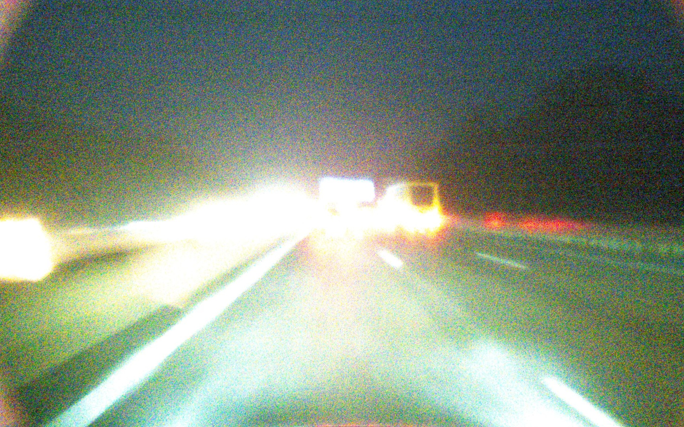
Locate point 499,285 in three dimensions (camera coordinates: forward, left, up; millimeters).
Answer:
(12243, -3366, -1468)

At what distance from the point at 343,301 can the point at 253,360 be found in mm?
3915

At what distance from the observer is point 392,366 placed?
18.8ft

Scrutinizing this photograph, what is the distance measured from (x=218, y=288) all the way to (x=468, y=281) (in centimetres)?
547

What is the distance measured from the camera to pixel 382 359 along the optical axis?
6054 mm

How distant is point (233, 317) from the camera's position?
842 centimetres

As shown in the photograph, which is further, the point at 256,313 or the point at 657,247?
the point at 657,247

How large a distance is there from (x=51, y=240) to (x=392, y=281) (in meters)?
26.1

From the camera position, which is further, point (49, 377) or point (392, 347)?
point (392, 347)

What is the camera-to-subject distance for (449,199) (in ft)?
156

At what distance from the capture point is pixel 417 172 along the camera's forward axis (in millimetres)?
47750

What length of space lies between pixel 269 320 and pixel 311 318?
603 mm

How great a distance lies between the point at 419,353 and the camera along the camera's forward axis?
21.0ft

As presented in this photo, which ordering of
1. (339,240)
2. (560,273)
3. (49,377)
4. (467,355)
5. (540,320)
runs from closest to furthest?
(49,377) → (467,355) → (540,320) → (560,273) → (339,240)

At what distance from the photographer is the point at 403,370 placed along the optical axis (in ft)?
18.3

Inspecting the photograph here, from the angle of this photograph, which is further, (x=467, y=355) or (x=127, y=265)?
(x=127, y=265)

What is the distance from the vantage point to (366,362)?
5.96 m

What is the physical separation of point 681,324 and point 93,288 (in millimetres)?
7838

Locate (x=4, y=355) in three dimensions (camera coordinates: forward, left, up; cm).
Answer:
(501, 292, -117)

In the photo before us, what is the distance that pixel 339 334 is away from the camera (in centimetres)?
723

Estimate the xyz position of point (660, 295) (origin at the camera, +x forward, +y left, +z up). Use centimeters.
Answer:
(1044, -580, -142)

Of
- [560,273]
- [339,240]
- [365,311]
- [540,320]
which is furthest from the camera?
[339,240]

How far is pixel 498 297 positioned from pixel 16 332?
7753mm
